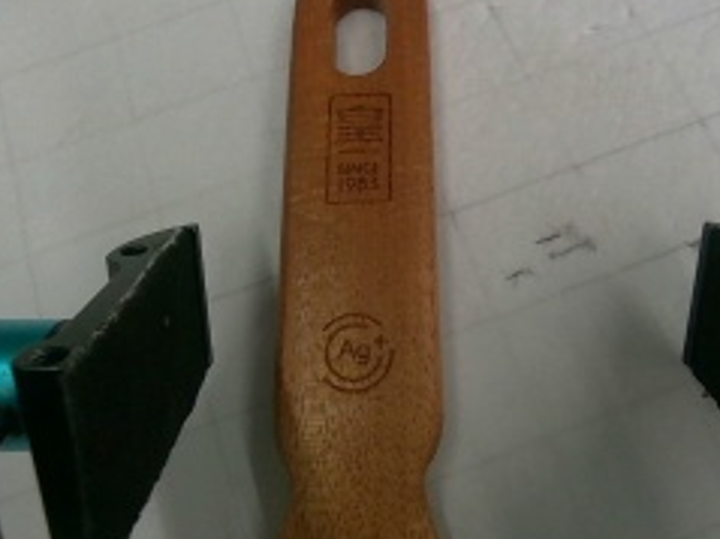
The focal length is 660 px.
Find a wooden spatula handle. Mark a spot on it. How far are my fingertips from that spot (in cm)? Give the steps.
Where the fingertips would meet: at (431, 274), depth ≈ 11.2 cm
Wooden spatula handle: at (360, 365), depth ≈ 9.6 cm
Forward = object depth − fingertip depth = 9.6 − 11.2 = -1.6 cm
Right of the fingertips ≈ -1.2 cm
Down from the fingertips ≈ 1.2 cm
Total distance = √(forward² + right² + down²) = √((-1.6)² + (-1.2)² + 1.2²) = 2.3 cm
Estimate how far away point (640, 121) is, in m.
0.12
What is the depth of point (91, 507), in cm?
6.2
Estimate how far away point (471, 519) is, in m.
0.10
